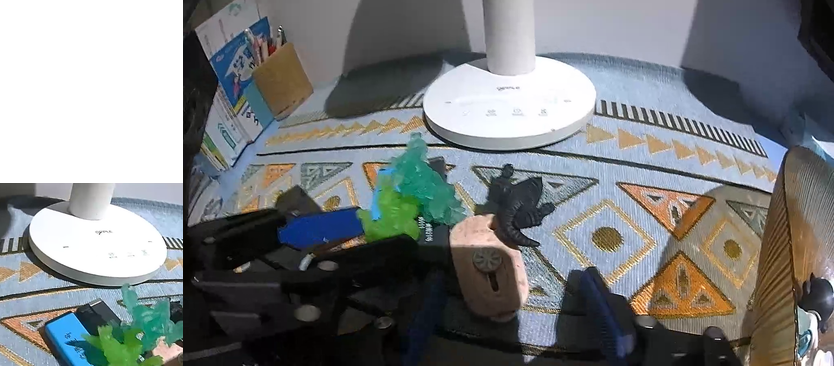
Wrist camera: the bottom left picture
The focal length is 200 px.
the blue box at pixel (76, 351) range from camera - 0.122m
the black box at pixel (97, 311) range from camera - 0.149m
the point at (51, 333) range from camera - 0.131m
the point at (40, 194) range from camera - 0.280m
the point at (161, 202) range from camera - 0.336m
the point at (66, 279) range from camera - 0.185m
